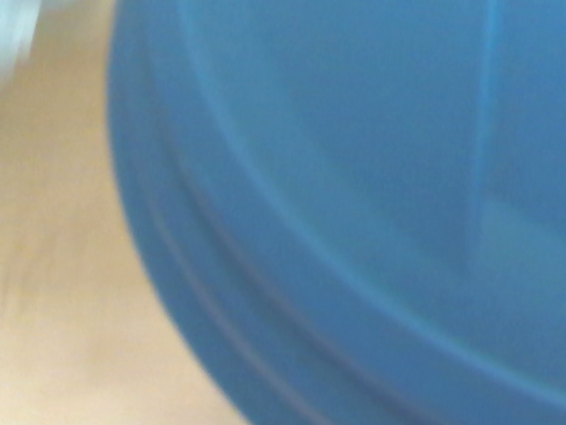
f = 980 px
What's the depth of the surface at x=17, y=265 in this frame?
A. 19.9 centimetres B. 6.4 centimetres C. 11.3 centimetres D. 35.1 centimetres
D
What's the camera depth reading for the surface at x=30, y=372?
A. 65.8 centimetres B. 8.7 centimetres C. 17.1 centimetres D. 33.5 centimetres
D
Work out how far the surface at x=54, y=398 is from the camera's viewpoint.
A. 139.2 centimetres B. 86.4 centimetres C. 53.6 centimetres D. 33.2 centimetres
D
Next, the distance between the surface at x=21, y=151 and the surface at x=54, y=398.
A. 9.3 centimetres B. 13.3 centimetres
A
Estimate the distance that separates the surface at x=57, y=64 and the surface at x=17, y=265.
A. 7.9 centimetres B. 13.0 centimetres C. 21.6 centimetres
A
